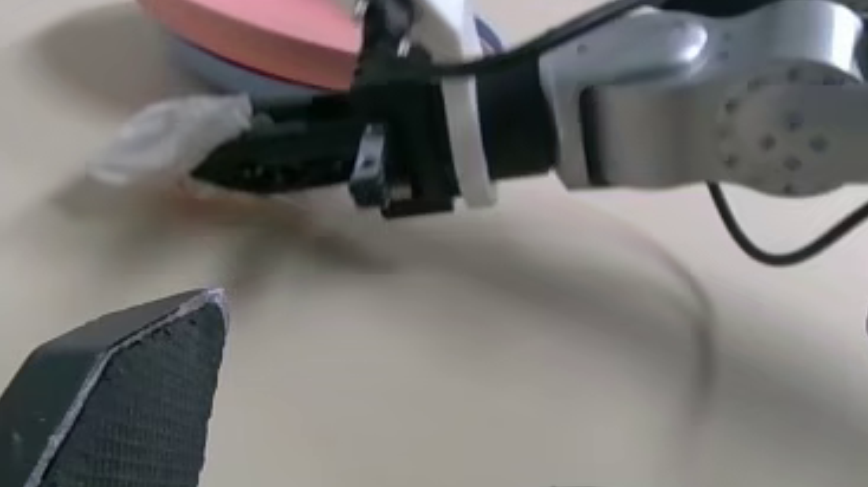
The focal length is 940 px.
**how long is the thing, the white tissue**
I'd say 2.2 inches.

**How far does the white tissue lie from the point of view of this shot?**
13.2 inches, roughly.

